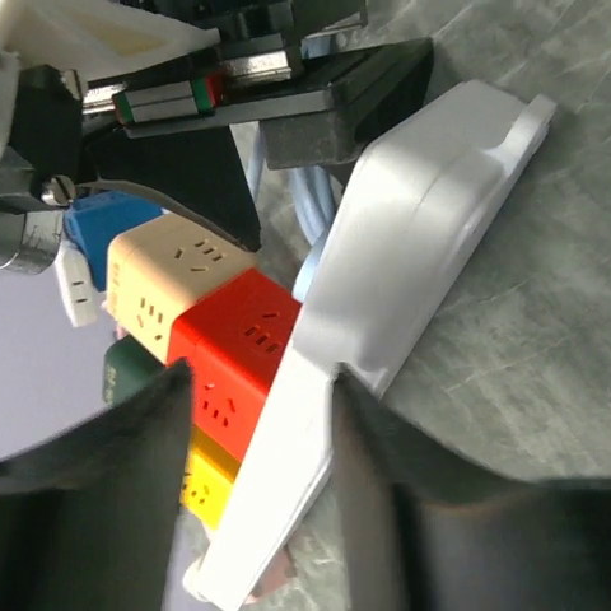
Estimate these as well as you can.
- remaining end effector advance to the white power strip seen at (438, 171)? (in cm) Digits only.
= 2.7
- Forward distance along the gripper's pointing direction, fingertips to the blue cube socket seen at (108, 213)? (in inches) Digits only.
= 8.3
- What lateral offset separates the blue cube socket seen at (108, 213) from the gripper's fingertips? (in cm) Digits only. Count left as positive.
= 11.9
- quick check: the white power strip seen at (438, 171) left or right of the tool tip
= right
